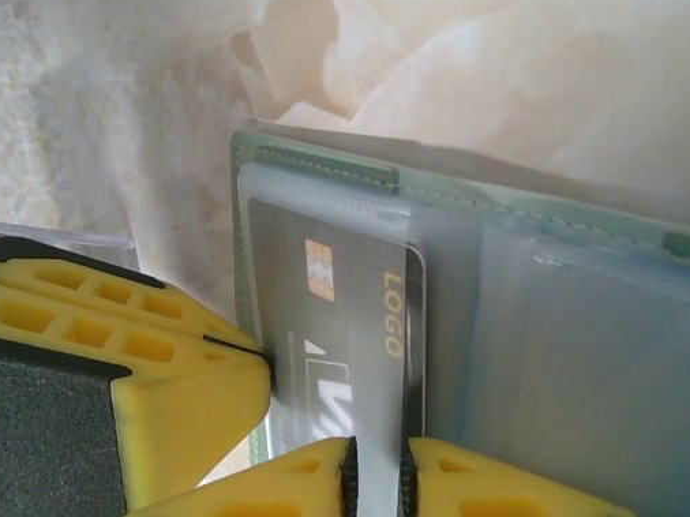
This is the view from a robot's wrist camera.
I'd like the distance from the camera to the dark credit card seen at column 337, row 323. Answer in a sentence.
The z-distance from the camera to the dark credit card seen at column 337, row 323 is 4.2 in.
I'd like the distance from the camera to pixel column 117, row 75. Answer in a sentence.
The z-distance from the camera to pixel column 117, row 75 is 7.5 in.
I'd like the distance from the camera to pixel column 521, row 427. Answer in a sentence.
The z-distance from the camera to pixel column 521, row 427 is 3.2 in.
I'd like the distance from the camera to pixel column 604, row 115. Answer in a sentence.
The z-distance from the camera to pixel column 604, row 115 is 2.6 in.
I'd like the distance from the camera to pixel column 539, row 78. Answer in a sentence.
The z-distance from the camera to pixel column 539, row 78 is 2.9 in.
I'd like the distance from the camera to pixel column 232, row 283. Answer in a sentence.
The z-distance from the camera to pixel column 232, row 283 is 6.2 in.
